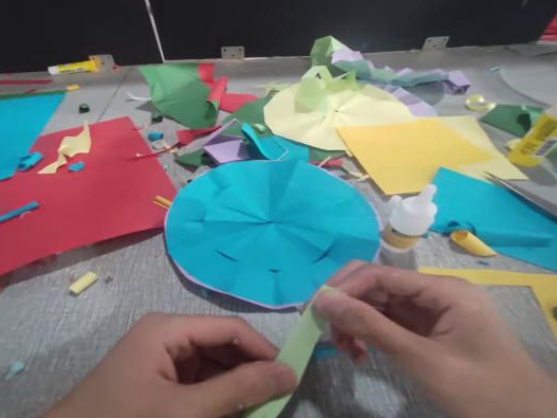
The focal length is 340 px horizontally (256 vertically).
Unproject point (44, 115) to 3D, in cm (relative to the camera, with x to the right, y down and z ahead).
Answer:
(-38.8, -20.3, 49.4)

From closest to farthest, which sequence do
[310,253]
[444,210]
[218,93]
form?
[310,253], [444,210], [218,93]

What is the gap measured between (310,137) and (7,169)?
398 millimetres

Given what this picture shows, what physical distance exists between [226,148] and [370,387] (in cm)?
31.3

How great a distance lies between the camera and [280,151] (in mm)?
419

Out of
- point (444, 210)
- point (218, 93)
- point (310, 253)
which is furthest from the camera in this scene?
point (218, 93)

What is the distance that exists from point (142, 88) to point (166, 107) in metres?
0.126

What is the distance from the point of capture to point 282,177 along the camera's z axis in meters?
0.369

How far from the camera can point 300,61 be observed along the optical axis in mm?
651

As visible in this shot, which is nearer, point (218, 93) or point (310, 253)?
point (310, 253)

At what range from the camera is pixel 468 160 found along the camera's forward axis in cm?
43.4

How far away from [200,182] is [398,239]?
0.643 feet

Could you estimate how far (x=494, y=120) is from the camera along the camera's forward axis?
50.3cm

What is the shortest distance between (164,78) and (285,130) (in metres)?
0.245

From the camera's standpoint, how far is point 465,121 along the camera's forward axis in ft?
1.612

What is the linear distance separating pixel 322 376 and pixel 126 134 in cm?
41.8

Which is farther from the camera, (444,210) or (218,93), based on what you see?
(218,93)

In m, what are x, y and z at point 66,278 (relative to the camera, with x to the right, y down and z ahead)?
(-0.185, 0.081, 0.297)

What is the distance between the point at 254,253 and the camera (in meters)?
0.315

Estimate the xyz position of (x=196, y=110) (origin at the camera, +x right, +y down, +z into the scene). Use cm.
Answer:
(-12.9, -20.5, 50.3)

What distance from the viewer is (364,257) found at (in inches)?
12.63

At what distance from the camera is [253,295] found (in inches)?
11.41
